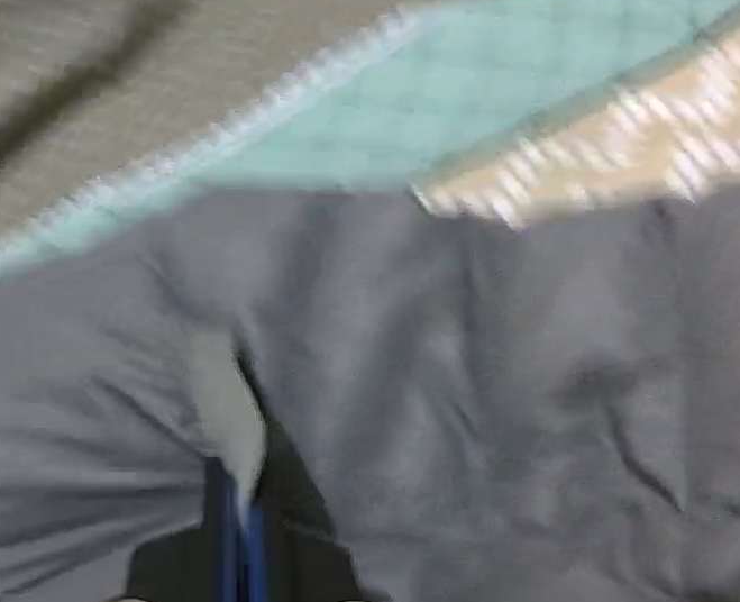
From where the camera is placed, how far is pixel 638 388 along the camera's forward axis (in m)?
0.14

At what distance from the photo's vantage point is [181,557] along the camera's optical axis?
0.09 m

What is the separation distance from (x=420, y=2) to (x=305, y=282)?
0.645 feet

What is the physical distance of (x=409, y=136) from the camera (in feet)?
0.82

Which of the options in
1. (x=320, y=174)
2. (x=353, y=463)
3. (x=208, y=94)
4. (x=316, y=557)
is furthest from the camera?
(x=208, y=94)

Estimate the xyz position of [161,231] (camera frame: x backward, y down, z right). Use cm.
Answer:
(-18.7, -2.0, -5.8)

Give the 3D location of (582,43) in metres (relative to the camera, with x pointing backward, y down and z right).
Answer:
(-0.250, -0.099, 0.086)

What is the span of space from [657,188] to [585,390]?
8.7 cm

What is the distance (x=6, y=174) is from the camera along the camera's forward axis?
0.34 meters

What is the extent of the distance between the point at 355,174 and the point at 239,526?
0.16 meters

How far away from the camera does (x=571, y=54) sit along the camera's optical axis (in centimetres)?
24.8

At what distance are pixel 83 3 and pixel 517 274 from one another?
313mm

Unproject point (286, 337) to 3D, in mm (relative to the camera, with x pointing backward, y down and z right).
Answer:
(-159, 8, -19)

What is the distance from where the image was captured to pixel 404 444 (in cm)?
15.1

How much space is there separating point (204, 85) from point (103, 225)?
0.09 m

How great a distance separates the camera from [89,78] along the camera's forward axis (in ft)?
1.16

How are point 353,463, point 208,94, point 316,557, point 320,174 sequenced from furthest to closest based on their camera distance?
point 208,94 → point 320,174 → point 353,463 → point 316,557

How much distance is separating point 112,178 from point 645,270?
245mm

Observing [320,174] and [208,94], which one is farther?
[208,94]

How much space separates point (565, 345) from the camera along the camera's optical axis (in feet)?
0.48

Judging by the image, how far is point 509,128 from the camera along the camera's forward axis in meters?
0.24

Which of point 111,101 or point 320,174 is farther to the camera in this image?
point 111,101

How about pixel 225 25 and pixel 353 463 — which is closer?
pixel 353 463
